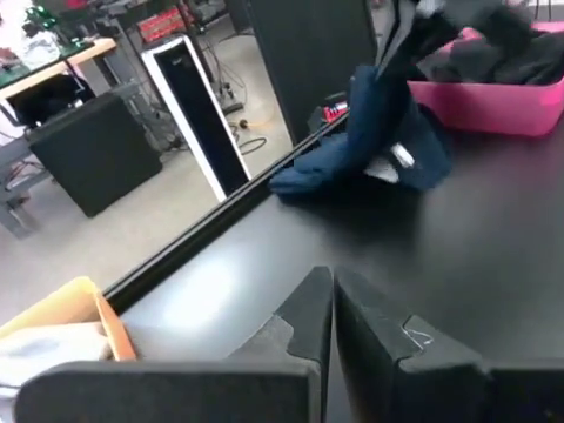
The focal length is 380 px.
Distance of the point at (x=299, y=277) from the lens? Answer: I'd estimate 15.7 inches.
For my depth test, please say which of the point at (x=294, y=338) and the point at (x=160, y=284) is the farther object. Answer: The point at (x=160, y=284) is the more distant one.
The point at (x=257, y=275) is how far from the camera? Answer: About 16.5 inches from the camera.
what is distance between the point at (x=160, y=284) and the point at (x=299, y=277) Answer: It comes to 7.0 inches.
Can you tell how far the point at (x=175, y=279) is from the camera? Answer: Approximately 18.2 inches.
